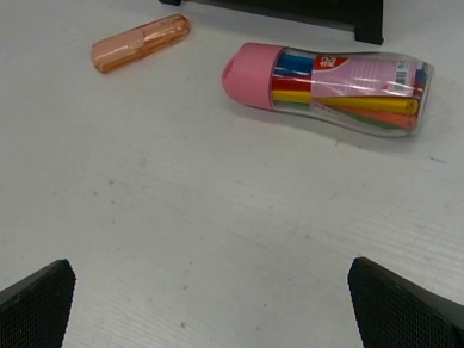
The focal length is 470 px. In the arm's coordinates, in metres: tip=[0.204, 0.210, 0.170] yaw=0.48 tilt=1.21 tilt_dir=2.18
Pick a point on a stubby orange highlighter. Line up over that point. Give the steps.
Stubby orange highlighter: at (140, 42)
Where the gripper would land: (296, 304)
Error right in the image ≈ -0.111 m
Error up in the image ≈ 0.207 m
Image right, in the arm's axes = (cos(yaw), sin(yaw)) = (cos(0.48), sin(0.48)) = (0.887, 0.462)
Image up, in the arm's axes = (-sin(yaw), cos(yaw)) = (-0.462, 0.887)
Move = error right · image right + error up · image up = -0.111 · (0.887, 0.462) + 0.207 · (-0.462, 0.887) = (-0.194, 0.132) m
Target = tip + move = (0.204, 0.210) + (-0.194, 0.132) = (0.010, 0.342) m
Distance to move = √((-0.194)² + 0.132²) = 0.235 m
Lined up already (within 0.02 m)? 0.235 ≥ 0.02, so no
